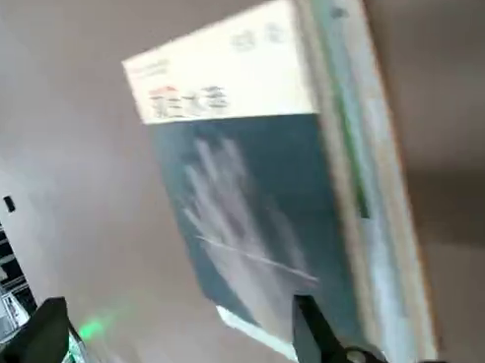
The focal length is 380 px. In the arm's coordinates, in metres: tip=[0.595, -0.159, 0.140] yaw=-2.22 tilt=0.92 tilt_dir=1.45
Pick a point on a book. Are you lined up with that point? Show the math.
Book: at (249, 113)
Spot straight below the gripper: (300, 216)
Offset right in the picture: about -0.038 m
Offset up in the picture: about 0.047 m
Picture right, in the arm's axes = (cos(yaw), sin(yaw)) = (cos(-2.22), sin(-2.22)) = (-0.605, -0.797)
Picture up, in the arm's axes = (-sin(yaw), cos(yaw)) = (0.797, -0.605)
Move = offset right * picture right + offset up * picture up = -0.038 * (-0.605, -0.797) + 0.047 * (0.797, -0.605) = (0.060, 0.002) m
Target = tip + move = (0.595, -0.159) + (0.060, 0.002) = (0.655, -0.157) m
Distance to move = sqrt(0.060^2 + 0.002^2) = 0.060 m
Lined up (within 0.02 m)? 0.060 >= 0.02, so no
